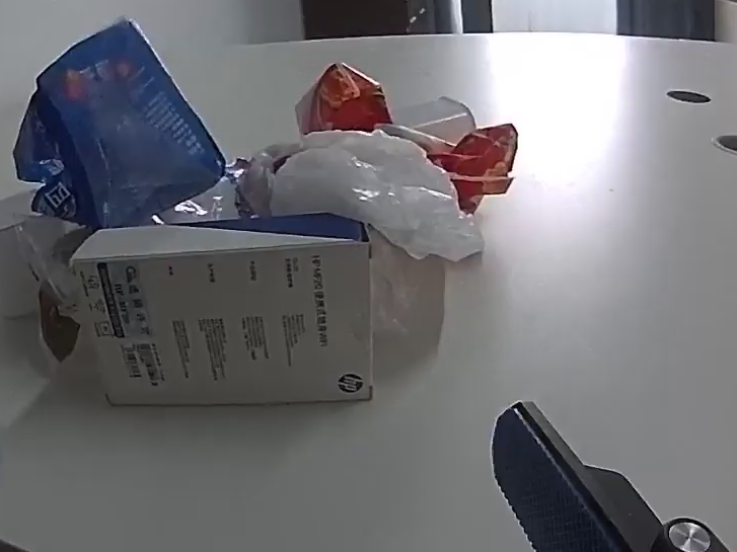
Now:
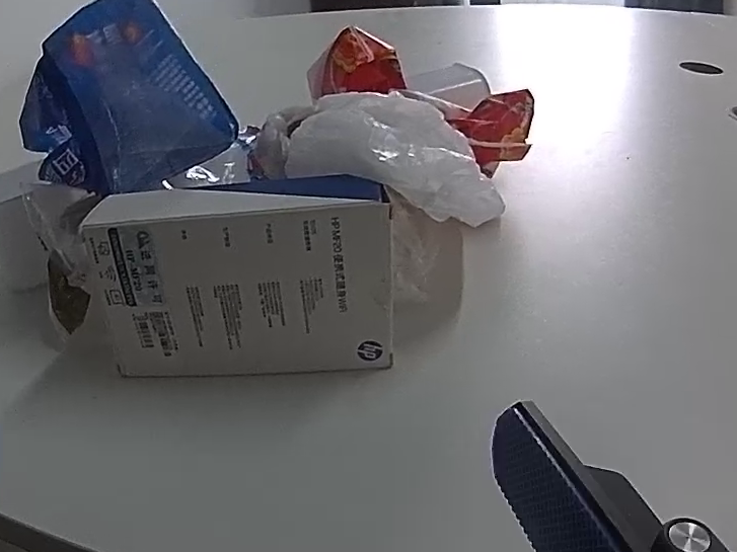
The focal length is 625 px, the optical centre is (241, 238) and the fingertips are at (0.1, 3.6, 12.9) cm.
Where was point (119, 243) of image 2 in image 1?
[108, 277]
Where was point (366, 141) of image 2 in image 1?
[348, 181]
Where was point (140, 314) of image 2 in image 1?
[128, 345]
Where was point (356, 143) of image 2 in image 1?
[338, 182]
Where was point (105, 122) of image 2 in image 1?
[97, 156]
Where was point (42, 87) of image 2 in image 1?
[35, 121]
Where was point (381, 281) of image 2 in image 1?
[361, 317]
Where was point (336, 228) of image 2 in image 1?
[316, 266]
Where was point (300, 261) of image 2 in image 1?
[282, 298]
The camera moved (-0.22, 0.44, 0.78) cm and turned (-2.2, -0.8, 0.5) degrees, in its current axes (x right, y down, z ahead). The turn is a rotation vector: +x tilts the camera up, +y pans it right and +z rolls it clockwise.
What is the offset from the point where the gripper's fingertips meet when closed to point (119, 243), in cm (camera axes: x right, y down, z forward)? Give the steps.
Same point in image 1: (108, 277)
Lens distortion: small
With the camera's turn undone = (108, 277) rotated by (2.2, 0.8, -0.5) degrees = (118, 254)
Disparity in y = 254 - 243 = 11 px
Pixels from centre = 254 - 238 = 16 px
Depth = (focal length * move down - pixels from centre * move ahead) / disparity = (625 * 0.44 - 16 * 0.78) / 11 = (275 - 12.48) / 11 = 262.52 / 11 = 23.9 cm
Right of the camera = (x - centre x) * depth / focal length = (119 - 241) * 23.9 / 625 = -4.7 cm
Down from the camera = (y - centre y) * depth / focal length = (243 - 238) * 23.9 / 625 = 0.2 cm
From the fingertips = (right, down, depth) - fingertips = (-4.7, 0.2, 23.9) - (0.1, 3.6, 12.9) = (-4.8, -3.4, 11.0) cm
If I closed now, would that point be between the fingertips? no
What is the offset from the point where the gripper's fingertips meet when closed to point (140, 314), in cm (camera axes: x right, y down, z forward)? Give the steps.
Same point in image 1: (128, 345)
Lens distortion: small
With the camera's turn undone = (128, 345) rotated by (2.2, 0.8, -0.5) degrees = (138, 321)
Disparity in y = 321 - 314 = 7 px, too small to triangulate
Depth by eye ≈ 24.5 cm
Right of the camera = (x - centre x) * depth / focal length = (140 - 241) * 24.5 / 625 = -4.0 cm
Down from the camera = (y - centre y) * depth / focal length = (314 - 238) * 24.5 / 625 = 3.0 cm
From the fingertips = (right, down, depth) - fingertips = (-4.0, 3.0, 24.5) - (0.1, 3.6, 12.9) = (-4.1, -0.6, 11.6) cm
If I closed now, would that point be between the fingertips? no
